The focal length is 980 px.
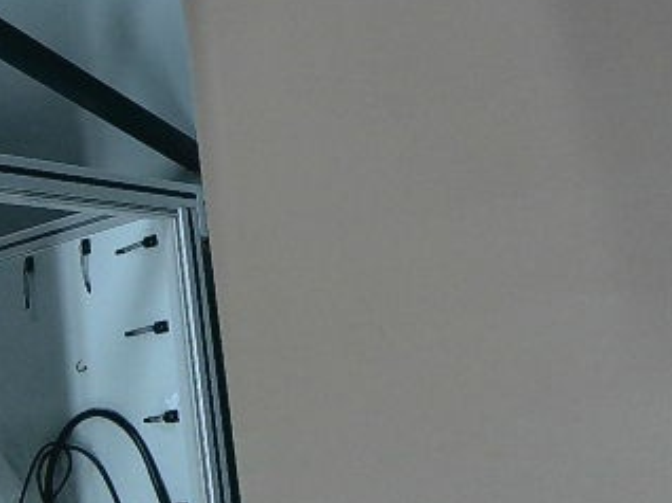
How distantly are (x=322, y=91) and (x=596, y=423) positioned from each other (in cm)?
20.7

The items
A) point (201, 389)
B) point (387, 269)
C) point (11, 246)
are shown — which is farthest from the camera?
point (11, 246)

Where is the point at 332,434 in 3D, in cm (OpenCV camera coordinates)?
(-0.1, 8.6, 47.4)

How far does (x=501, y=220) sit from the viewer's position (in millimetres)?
439

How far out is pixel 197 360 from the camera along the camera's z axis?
1.417m

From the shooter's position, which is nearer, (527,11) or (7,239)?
(527,11)

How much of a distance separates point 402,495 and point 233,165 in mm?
188

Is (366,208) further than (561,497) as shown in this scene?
Yes

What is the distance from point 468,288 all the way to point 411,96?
0.096 meters

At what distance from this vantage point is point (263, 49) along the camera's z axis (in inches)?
20.11

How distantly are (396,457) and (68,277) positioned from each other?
119.3 centimetres

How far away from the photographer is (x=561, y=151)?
426mm

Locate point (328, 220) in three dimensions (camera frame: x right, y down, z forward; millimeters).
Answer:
(-4, -15, 486)

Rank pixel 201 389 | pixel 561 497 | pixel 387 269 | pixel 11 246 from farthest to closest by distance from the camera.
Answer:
pixel 11 246 > pixel 201 389 > pixel 387 269 > pixel 561 497

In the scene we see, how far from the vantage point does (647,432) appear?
400 millimetres

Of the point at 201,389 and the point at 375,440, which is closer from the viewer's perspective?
the point at 375,440

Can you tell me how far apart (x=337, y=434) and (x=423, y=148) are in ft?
0.464

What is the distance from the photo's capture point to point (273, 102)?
50.7cm

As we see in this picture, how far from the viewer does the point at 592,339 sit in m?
0.414

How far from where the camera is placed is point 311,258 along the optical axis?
1.606 ft

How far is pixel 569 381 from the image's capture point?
418 millimetres

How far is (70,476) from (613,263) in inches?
50.48

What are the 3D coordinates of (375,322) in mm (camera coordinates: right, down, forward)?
(19, 33, 468)
